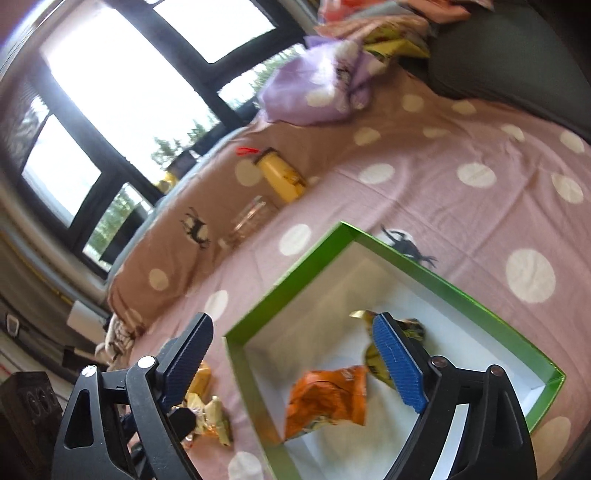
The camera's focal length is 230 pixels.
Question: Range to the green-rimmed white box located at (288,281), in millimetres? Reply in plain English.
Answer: From the lens, the green-rimmed white box located at (288,281) is about 257 millimeters away.

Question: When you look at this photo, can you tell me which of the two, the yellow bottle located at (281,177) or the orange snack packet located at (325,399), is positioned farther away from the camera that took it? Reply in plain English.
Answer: Between the yellow bottle located at (281,177) and the orange snack packet located at (325,399), the object deeper in the scene is the yellow bottle.

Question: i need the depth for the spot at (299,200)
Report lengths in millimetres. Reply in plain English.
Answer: The spot at (299,200) sits 485 millimeters from the camera.

